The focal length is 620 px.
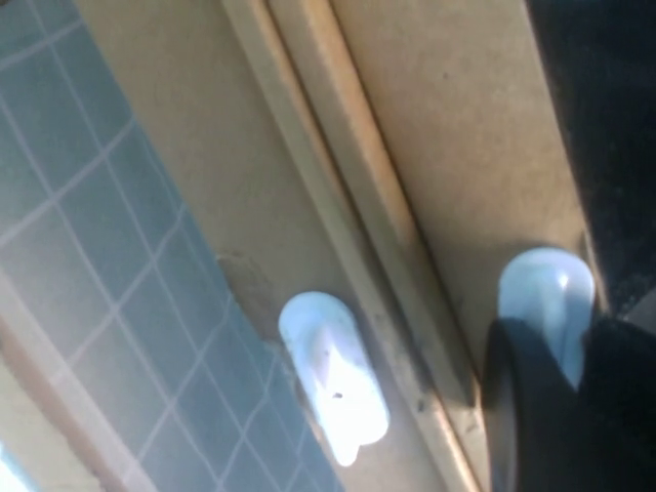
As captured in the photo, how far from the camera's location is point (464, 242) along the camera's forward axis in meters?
0.098

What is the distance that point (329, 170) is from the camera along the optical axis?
0.302ft

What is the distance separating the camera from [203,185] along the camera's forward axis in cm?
10.1

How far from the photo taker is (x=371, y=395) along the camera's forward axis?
11.1 centimetres

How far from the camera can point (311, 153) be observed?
91 millimetres

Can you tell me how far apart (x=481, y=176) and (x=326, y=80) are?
2.7 centimetres

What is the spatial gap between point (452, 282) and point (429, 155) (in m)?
0.023

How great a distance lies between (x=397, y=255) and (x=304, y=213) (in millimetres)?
16

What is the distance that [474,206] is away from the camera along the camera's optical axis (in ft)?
0.310

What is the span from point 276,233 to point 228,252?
0.010 meters

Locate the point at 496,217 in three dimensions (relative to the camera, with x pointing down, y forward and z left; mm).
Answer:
(-5, 95, -27)

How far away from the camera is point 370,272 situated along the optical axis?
3.90 inches

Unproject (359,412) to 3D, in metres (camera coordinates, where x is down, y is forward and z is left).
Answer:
(0.029, 0.112, -0.007)

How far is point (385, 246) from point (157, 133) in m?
0.040

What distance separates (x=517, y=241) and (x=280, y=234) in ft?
0.123

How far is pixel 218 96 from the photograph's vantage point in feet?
0.302

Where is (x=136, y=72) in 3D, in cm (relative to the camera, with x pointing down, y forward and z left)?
(-2.7, 9.3, 2.7)

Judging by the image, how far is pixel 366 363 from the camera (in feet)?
0.354
